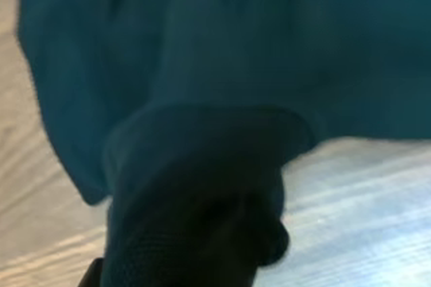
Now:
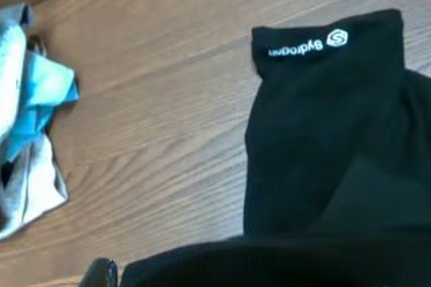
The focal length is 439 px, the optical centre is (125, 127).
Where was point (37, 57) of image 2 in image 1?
out of view
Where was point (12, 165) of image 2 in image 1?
out of view
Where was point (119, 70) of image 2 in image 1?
out of view
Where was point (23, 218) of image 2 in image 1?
out of view
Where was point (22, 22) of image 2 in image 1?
out of view
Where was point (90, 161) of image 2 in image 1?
out of view
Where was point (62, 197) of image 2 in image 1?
out of view
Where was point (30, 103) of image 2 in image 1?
out of view
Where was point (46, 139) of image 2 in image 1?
out of view
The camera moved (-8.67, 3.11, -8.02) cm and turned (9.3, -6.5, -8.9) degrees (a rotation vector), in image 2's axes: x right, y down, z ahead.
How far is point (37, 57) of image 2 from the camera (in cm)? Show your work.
Match in image 1: out of view, so can't triangulate
Depth ≈ 52.3 cm
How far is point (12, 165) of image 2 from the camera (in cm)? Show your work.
Match in image 1: out of view, so can't triangulate
Depth ≈ 52.2 cm
